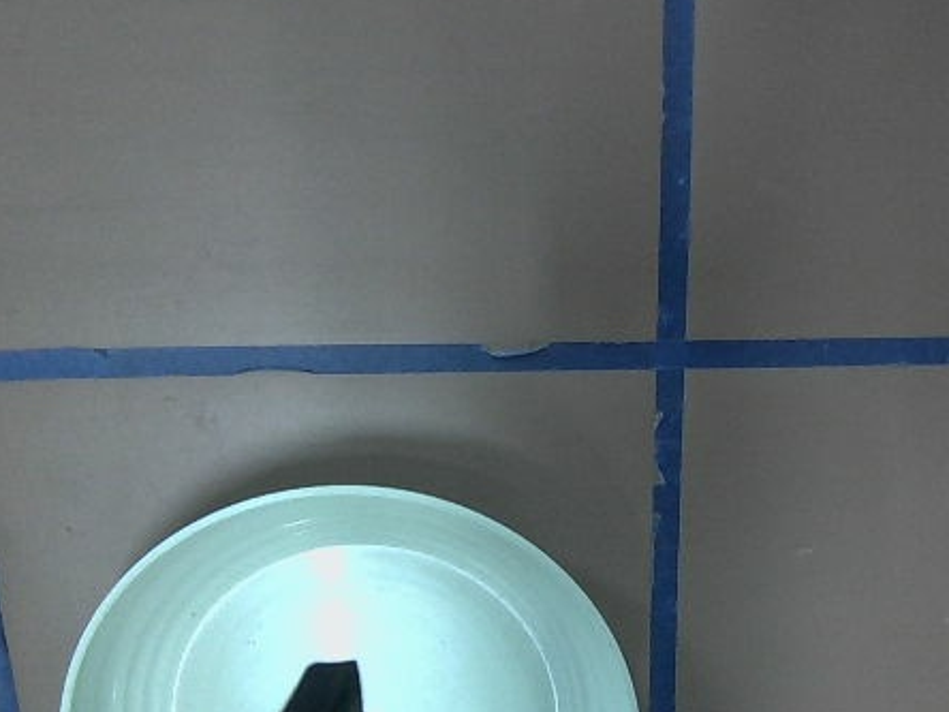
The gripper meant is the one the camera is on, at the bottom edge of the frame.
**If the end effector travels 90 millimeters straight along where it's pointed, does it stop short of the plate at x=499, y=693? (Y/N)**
Y

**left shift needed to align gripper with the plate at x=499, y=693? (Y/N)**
Y

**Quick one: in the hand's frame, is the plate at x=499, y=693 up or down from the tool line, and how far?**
92 millimeters down

